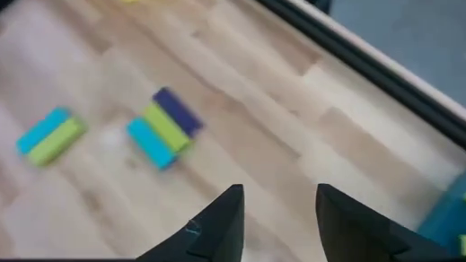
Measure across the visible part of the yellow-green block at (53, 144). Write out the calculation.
Physical span ≈ 7.8 cm
Opposite edges: (32, 162), (80, 122)
Span in the image = √((80 − 32)² + (162 − 122)²) = 62 px
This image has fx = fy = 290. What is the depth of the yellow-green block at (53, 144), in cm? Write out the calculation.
Depth = focal length × physical span ÷ span in the image = 290 × 7.8 ÷ 62 = 36.5 cm
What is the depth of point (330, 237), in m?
0.09
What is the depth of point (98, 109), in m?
0.40
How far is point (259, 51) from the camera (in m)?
0.39
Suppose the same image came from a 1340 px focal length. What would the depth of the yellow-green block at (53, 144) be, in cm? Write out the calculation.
Depth = focal length × physical span ÷ span in the image = 1340 × 7.8 ÷ 62 = 168.6 cm
